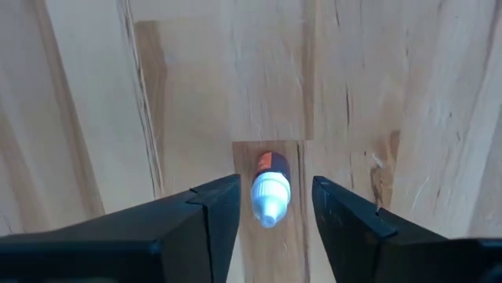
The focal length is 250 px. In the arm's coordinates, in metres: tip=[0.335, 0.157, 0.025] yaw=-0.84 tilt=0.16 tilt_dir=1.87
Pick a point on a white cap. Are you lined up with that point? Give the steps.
White cap: pixel (270, 185)
Spot straight below the gripper: (280, 185)
Error right in the image ≈ -0.004 m
Error up in the image ≈ 0.001 m
Image right, in the arm's axes = (cos(yaw), sin(yaw)) = (cos(-0.84), sin(-0.84)) = (0.667, -0.745)
Image up, in the arm's axes = (-sin(yaw), cos(yaw)) = (0.745, 0.667)
Move = error right × image right + error up × image up = -0.004 × (0.667, -0.745) + 0.001 × (0.745, 0.667) = (-0.002, 0.004) m
New position = tip + move = (0.335, 0.157) + (-0.002, 0.004) = (0.333, 0.161) m
Length of the move = √((-0.002)² + 0.004²) = 0.004 m
Lined up (within 0.02 m)? 0.004 < 0.02, so yes
